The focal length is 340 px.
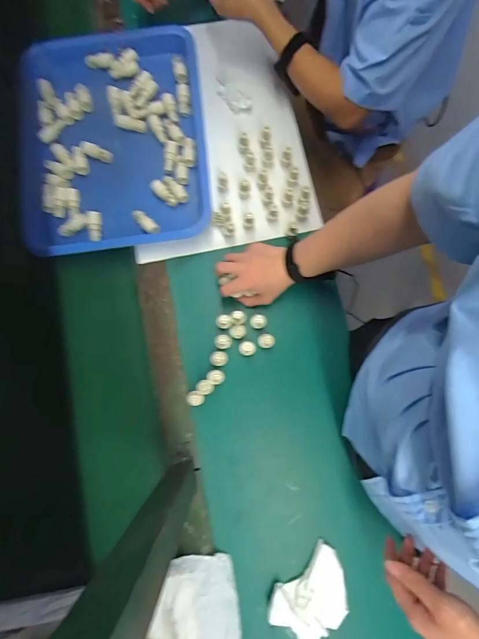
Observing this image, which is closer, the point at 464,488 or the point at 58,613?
the point at 464,488

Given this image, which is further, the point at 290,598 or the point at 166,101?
the point at 166,101

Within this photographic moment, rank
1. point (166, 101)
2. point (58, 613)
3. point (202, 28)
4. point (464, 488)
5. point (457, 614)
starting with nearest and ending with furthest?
point (464, 488) → point (457, 614) → point (58, 613) → point (166, 101) → point (202, 28)

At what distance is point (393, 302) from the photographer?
1429 mm

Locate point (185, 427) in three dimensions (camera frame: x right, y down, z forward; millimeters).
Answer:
(-92, 184, 574)

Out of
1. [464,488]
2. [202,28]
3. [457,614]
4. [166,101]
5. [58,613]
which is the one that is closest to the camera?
[464,488]

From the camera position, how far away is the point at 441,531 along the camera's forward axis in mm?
294

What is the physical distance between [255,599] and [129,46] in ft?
3.325

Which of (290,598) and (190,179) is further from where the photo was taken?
(190,179)

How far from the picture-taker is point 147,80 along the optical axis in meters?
0.653

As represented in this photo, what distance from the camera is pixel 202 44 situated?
0.684 meters

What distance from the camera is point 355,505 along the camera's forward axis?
0.556 m

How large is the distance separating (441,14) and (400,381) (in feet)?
1.793

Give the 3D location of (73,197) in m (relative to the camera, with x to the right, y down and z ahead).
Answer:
(-0.310, -0.229, 0.630)

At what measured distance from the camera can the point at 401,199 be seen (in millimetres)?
383

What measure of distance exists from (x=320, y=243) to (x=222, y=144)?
37.2 cm

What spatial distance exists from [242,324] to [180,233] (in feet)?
0.631

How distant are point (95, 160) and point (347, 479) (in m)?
0.737

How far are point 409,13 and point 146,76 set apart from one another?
18.03 inches

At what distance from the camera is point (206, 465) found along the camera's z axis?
56.5 cm

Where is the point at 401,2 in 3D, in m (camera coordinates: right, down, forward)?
(0.228, -0.446, 0.474)

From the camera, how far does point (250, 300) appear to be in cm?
59.2

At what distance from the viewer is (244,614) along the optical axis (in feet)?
1.735
